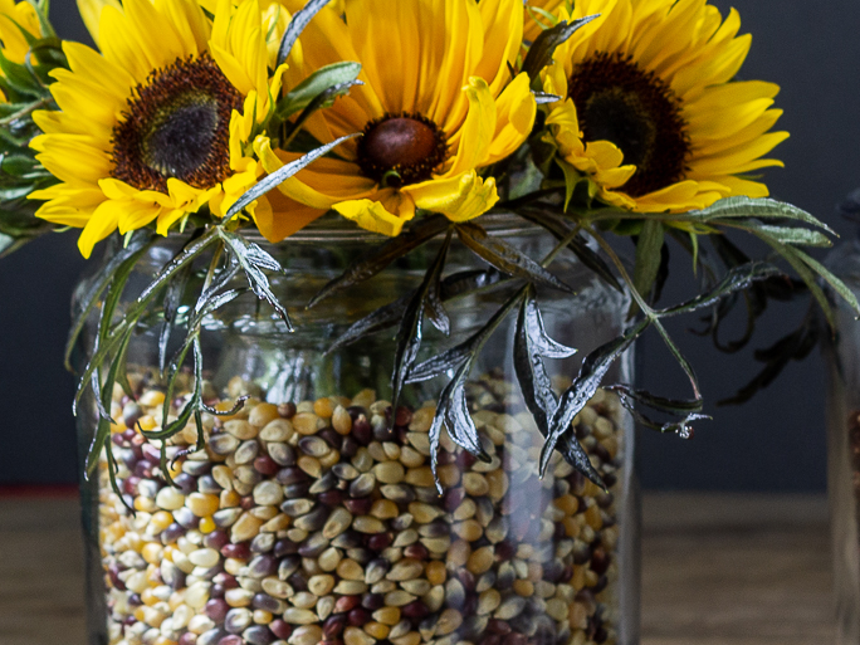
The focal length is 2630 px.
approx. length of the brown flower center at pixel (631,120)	1.4 in
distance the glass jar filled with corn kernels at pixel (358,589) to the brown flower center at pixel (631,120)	4.9 in
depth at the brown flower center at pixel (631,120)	24.1 in
